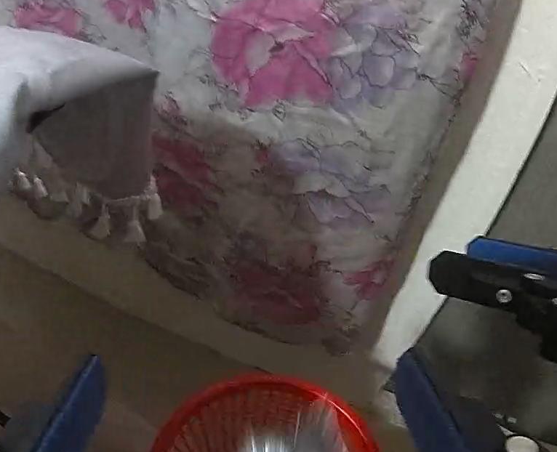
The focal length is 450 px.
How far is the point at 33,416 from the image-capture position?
82 mm

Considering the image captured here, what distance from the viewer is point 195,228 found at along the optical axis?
20.09 inches

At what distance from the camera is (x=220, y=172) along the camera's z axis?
0.434 meters

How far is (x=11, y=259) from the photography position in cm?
99.1

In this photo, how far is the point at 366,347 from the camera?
0.668 meters

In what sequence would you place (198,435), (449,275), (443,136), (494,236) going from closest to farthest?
(449,275)
(443,136)
(198,435)
(494,236)

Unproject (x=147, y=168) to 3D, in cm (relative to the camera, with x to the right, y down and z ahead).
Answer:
(-9.5, -4.2, 31.7)

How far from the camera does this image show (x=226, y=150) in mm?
413

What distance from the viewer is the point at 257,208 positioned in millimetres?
432

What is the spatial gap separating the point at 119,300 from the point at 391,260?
0.670 m

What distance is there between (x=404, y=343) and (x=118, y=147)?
0.514m

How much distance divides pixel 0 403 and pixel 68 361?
17.9cm

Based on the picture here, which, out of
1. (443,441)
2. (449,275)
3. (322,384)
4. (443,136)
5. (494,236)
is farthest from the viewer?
(322,384)

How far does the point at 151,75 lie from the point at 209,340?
70.7cm

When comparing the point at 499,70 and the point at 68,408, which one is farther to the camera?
the point at 499,70

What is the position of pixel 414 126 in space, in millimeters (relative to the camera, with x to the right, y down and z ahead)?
(99, -72, 310)

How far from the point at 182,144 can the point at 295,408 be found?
287 millimetres

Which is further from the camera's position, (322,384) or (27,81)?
(322,384)

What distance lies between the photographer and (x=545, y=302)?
13.1cm

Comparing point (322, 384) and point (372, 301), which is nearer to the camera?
point (372, 301)

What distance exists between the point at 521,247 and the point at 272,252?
0.925 ft

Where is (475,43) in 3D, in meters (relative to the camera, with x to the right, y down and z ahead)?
(0.135, -0.124, 0.267)

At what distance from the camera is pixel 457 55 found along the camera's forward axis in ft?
0.886
